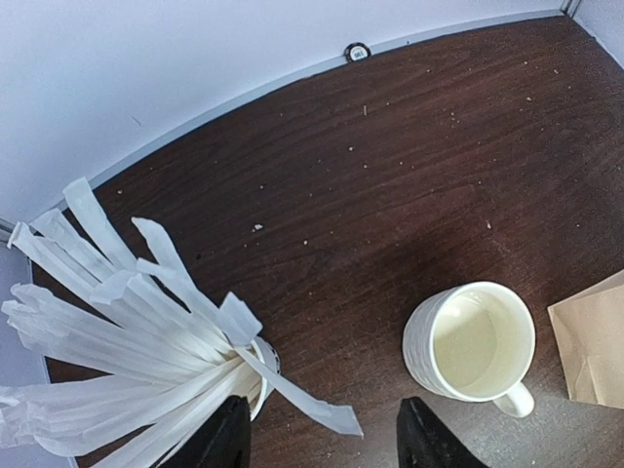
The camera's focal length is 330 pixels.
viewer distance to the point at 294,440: 280mm
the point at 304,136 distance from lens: 380mm
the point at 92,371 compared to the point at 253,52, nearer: the point at 92,371
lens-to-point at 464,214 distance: 333mm
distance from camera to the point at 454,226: 329mm
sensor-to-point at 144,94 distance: 350mm
